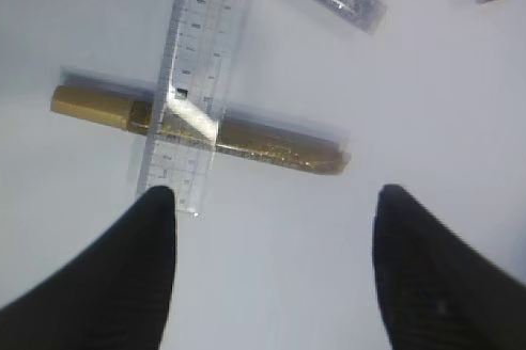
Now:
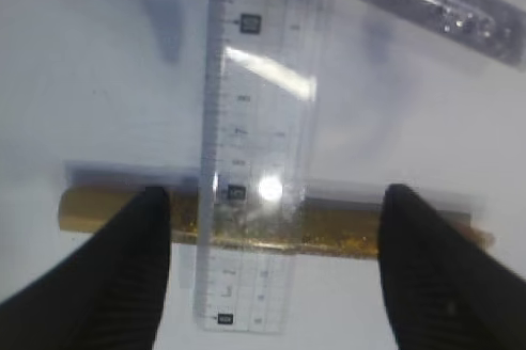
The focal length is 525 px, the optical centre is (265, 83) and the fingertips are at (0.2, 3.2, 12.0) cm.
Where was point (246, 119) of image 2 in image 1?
[195, 42]
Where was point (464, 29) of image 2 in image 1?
[335, 1]
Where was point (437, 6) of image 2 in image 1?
out of view
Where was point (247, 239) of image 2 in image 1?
[183, 134]
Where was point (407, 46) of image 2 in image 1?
[301, 10]
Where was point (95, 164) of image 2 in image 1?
[82, 72]
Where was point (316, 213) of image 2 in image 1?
[231, 125]
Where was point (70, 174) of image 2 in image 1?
[63, 76]
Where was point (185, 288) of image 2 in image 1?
[134, 167]
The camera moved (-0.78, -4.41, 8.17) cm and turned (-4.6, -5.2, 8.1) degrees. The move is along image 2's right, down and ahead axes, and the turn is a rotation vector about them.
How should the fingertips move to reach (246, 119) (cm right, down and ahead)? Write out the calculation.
Same point in image 1: (195, 42)
Lens distortion: small
With the camera's turn undone = (195, 42) rotated by (4.6, 5.2, -8.1) degrees = (234, 7)
Disparity in y = 7 - 119 = -112 px
Pixels from centre = 7 - 83 = -76 px
Depth = (focal length · move down - pixels from centre · move ahead) / disparity = (525 · (-4.41) - (-76) · 8.17) / (-112) = (-2315.25 - (-620.92)) / (-112) = -1694.33 / (-112) = 15.1 cm
Right of the camera = (x - centre x) · depth / focal length = (246 - 265) · 15.1 / 525 = -0.5 cm
Down from the camera = (y - centre y) · depth / focal length = (119 - 83) · 15.1 / 525 = 1.0 cm
Offset = (right, down, depth) - fingertips = (-0.5, 1.0, 15.1) - (0.2, 3.2, 12.0) = (-0.7, -2.2, 3.1) cm
Between the fingers? no
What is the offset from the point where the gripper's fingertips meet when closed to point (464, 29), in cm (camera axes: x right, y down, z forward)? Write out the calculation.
Same point in image 1: (335, 1)
Lens distortion: small
With the camera's turn undone = (335, 1) rotated by (4.6, 5.2, -8.1) degrees = (370, -57)
Disparity in x = 370 - 464 = -94 px
Pixels from centre = 370 - 265 = 105 px
Depth = (focal length · move right - pixels from centre · move ahead) / disparity = (525 · (-0.78) - 105 · 8.17) / (-94) = (-409.5 - 857.85) / (-94) = -1267.35 / (-94) = 13.5 cm
Right of the camera = (x - centre x) · depth / focal length = (464 - 265) · 13.5 / 525 = 5.1 cm
Down from the camera = (y - centre y) · depth / focal length = (29 - 83) · 13.5 / 525 = -1.4 cm
Offset = (right, down, depth) - fingertips = (5.1, -1.4, 13.5) - (0.2, 3.2, 12.0) = (4.9, -4.6, 1.5) cm
Between the fingers? no
